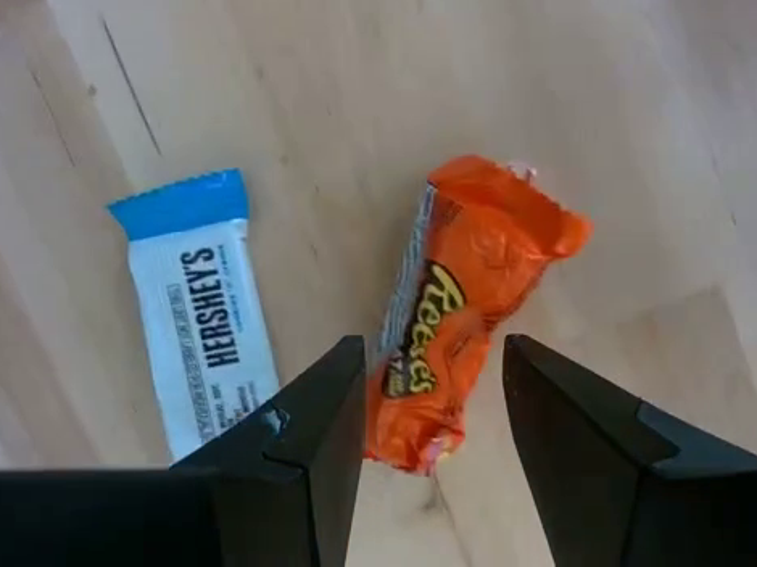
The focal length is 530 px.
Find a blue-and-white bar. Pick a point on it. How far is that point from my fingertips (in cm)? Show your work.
Where the fingertips would meet: at (448, 364), depth ≈ 10.9 cm
Blue-and-white bar: at (208, 316), depth ≈ 13.4 cm
Forward = object depth - fingertip depth = 13.4 - 10.9 = 2.5 cm
Right of the fingertips ≈ -5.9 cm
Down from the fingertips ≈ -0.8 cm
Total distance = √(forward² + right² + down²) = √(2.5² + (-5.9)² + (-0.8)²) = 6.5 cm
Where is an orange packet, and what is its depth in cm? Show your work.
Pixel: (464, 310)
Opposite edges: (424, 472), (519, 175)
Span in the image = √((519 - 424)² + (472 - 175)²) = 312 px
Real span ≈ 7.5 cm
Depth = focal length · real span / span in the image = 530 · 7.5 / 312 = 12.7 cm
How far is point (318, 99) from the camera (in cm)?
13.5
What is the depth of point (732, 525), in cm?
4.6
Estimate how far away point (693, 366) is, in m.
0.138
